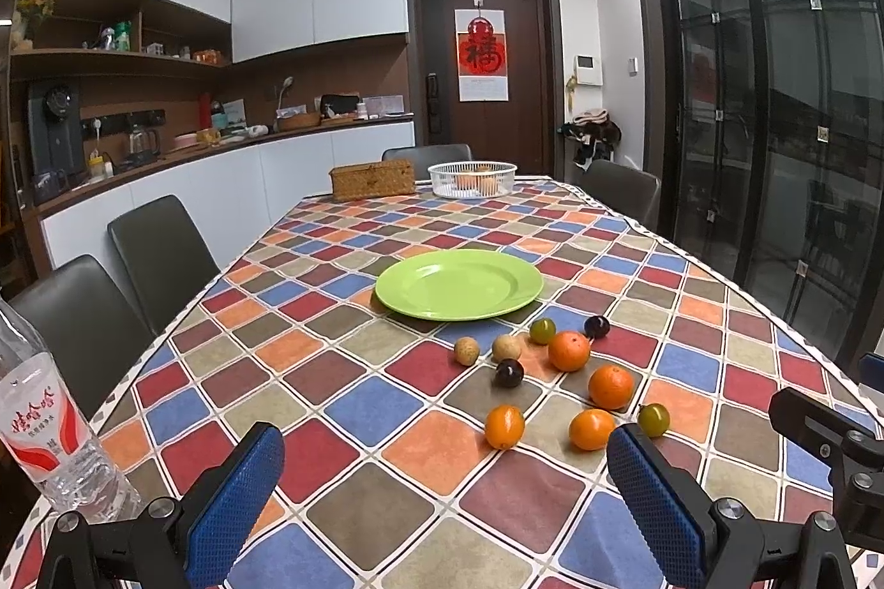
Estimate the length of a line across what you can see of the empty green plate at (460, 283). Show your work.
Real span ~ 22.1 cm
Opposite edges: (374, 285), (544, 285)
Apparent span = 544 - 374 = 170 px
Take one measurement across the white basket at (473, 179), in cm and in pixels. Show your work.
Real span ~ 24.0 cm
Opposite edges: (430, 179), (514, 179)
Apparent span = 514 - 430 = 84 px
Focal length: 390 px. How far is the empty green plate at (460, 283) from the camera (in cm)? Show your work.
Distance from the camera = focal length * real span / apparent span = 390 * 22.1 / 170 = 50.7 cm
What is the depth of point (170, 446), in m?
0.28
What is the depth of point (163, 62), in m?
1.20
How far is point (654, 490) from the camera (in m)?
0.08
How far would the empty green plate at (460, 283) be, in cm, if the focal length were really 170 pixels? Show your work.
Distance from the camera = focal length * real span / apparent span = 170 * 22.1 / 170 = 22.1 cm
